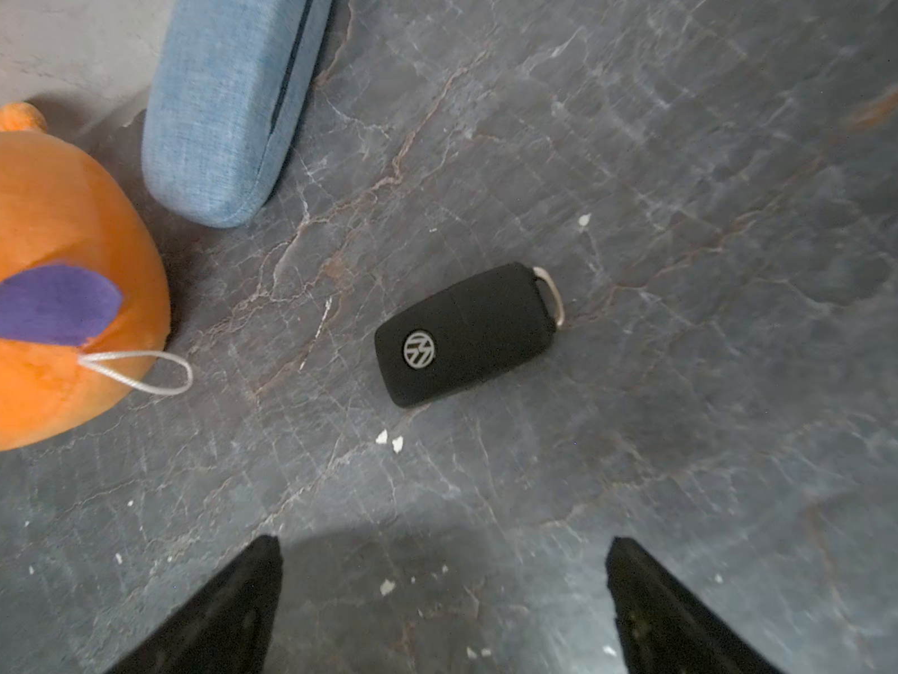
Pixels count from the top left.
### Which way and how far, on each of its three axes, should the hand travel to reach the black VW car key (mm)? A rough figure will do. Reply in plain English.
In gripper coordinates, the offset from the fingertips to the black VW car key is 4 millimeters right, 30 millimeters up and 55 millimeters forward.

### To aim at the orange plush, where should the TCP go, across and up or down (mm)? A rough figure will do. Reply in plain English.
To face the orange plush head-on, the hand should translate 132 millimeters left and 50 millimeters up.

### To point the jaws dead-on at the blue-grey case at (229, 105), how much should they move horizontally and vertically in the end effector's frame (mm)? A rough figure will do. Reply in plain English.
To center the blue-grey case on the tool axis, the gripper moves 90 millimeters left and 98 millimeters up.

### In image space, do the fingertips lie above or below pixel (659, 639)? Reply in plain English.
In the picture, the fingertips are above pixel (659, 639).

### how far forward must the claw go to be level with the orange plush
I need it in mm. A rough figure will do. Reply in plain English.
Moving straight along its axis, the tool tip reaches the level of the orange plush after 50 millimeters.

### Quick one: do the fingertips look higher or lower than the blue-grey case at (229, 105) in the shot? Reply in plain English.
In the shot, the fingertips appear lower than the blue-grey case at (229, 105).

